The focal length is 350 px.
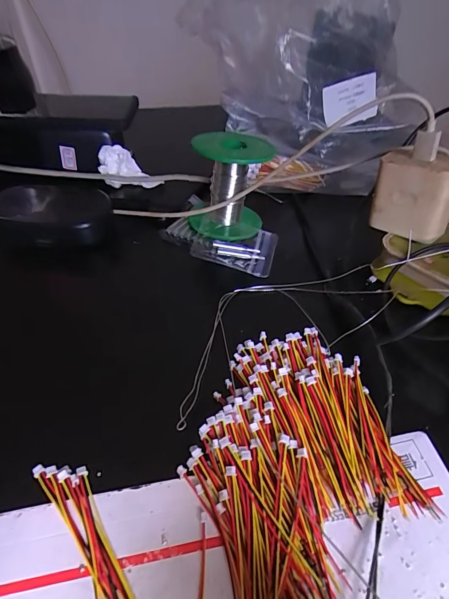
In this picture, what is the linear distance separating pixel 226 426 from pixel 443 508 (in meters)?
0.117

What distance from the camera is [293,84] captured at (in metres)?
0.453

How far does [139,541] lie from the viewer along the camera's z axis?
0.166 m

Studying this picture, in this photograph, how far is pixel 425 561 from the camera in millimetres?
164

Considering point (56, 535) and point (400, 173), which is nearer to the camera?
point (56, 535)

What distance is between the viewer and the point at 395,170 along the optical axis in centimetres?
25.8

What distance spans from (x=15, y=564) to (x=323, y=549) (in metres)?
0.142

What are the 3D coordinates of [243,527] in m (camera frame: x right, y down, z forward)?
(0.009, 0.108, 0.166)

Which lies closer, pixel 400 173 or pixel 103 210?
pixel 400 173

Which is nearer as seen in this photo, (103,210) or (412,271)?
(412,271)

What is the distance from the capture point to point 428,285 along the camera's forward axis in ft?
0.860

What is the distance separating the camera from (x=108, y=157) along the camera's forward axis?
34.1 cm

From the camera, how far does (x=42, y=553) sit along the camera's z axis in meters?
0.161

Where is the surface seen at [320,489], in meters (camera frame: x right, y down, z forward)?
(0.050, 0.100, 0.184)

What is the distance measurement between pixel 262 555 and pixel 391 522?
2.70 inches

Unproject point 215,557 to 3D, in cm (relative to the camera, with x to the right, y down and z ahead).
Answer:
(-0.4, 12.0, 16.3)

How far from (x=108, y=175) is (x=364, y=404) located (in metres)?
0.300

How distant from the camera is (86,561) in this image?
16.0 centimetres

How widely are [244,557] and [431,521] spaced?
0.095 m

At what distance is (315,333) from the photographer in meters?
0.233

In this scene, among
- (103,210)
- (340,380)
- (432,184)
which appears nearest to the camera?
(340,380)

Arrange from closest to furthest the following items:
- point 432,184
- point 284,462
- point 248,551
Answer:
point 248,551 < point 284,462 < point 432,184

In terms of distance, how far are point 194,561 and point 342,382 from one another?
123mm
